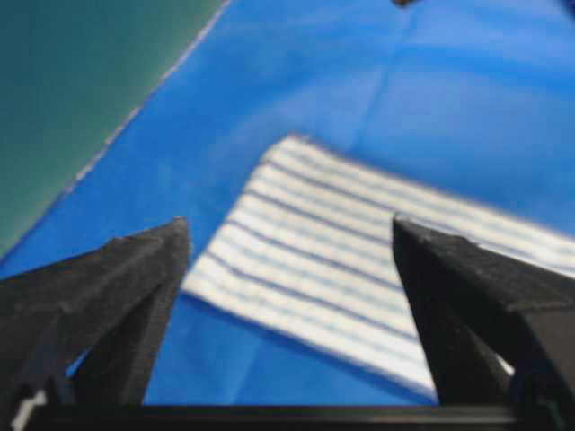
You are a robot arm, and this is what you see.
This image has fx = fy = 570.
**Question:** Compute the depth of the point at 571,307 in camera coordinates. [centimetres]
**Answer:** Roughly 8.4 cm from the viewpoint.

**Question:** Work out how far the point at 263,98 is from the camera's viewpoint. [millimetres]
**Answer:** Approximately 435 mm.

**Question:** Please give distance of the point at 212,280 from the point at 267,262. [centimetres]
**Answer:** 3.4 cm or so.

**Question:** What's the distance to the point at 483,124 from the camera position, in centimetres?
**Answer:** About 42.0 cm.

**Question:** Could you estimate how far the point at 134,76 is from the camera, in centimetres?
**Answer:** That's 41.2 cm.

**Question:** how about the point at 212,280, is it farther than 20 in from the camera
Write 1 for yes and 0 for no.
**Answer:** 0

